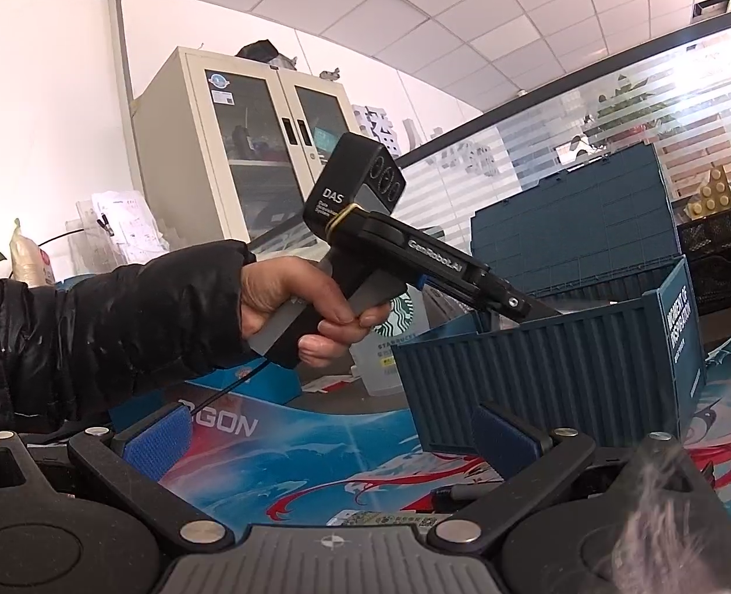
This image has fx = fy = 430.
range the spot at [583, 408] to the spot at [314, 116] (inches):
64
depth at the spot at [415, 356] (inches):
13
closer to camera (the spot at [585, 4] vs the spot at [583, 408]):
spot at [583, 408]
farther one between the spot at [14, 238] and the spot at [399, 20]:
spot at [399, 20]
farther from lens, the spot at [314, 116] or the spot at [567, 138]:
spot at [314, 116]
